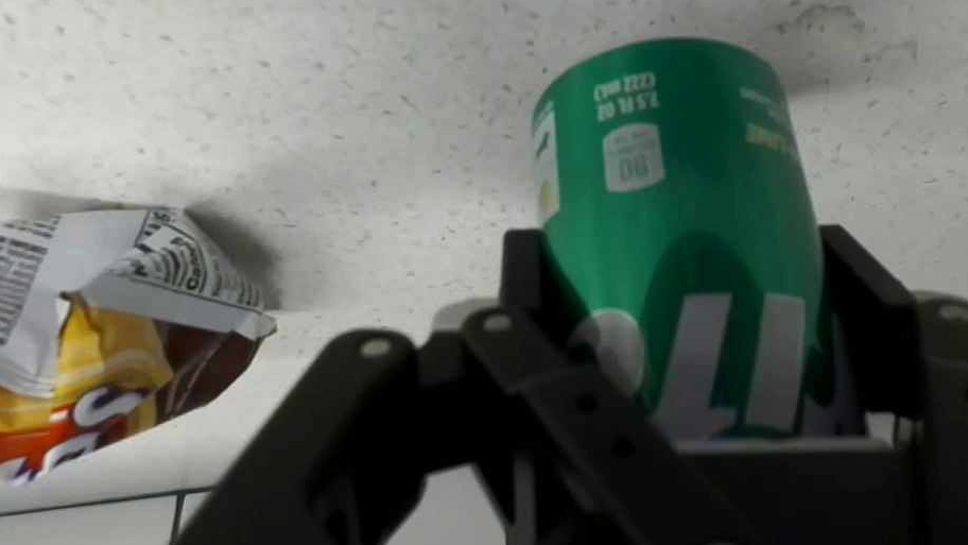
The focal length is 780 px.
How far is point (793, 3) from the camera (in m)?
0.21
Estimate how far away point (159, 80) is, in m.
0.21
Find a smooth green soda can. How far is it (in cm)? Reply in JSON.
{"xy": [685, 168], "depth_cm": 13.7}
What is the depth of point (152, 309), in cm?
20.8
